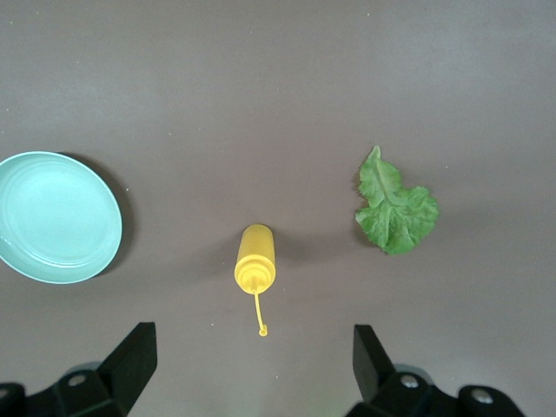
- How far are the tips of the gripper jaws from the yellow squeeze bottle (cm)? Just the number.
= 21.4
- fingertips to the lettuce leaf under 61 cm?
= Yep
